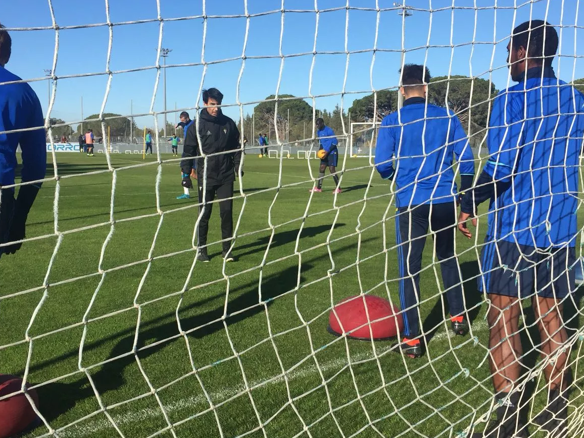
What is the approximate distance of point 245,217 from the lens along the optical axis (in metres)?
9.53

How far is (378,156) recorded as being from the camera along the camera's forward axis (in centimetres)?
344

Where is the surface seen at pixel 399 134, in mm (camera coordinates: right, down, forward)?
(639, -506, 3570)

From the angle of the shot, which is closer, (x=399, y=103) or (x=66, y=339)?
(x=399, y=103)

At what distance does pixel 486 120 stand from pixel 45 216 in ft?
27.0

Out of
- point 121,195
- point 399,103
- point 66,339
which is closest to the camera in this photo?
point 399,103

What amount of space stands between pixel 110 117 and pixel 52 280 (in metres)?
4.01

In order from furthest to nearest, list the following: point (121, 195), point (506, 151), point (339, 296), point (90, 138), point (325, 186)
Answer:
point (90, 138)
point (325, 186)
point (121, 195)
point (339, 296)
point (506, 151)

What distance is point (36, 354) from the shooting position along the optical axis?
3.72 m

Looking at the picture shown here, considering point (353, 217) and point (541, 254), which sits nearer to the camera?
point (541, 254)

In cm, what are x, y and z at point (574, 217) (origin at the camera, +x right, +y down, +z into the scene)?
(133, -1, 285)

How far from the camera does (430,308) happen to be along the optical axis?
15.8 ft

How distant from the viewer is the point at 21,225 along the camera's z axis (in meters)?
3.05

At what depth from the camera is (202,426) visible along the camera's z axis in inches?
114

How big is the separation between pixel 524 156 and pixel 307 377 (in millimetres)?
1650

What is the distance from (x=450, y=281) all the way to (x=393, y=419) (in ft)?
4.23

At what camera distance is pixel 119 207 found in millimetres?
10876

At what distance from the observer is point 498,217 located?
290 cm

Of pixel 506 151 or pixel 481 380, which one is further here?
pixel 481 380

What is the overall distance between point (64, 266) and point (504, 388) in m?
4.79

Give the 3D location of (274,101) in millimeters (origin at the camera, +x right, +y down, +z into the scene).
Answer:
(-69, -464, 2363)

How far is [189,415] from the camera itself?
300cm

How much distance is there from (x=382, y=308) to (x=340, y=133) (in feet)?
4.59
